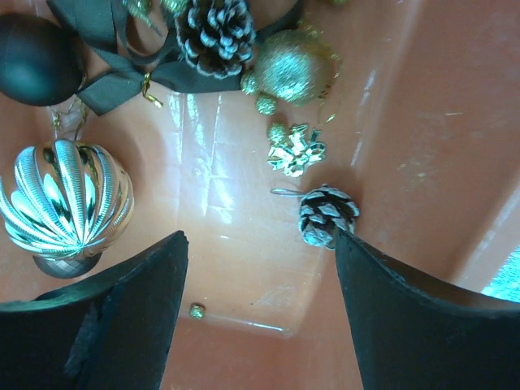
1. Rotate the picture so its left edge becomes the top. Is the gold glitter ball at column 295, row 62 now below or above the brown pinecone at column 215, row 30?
below
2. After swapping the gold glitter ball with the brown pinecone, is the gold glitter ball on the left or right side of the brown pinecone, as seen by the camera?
left
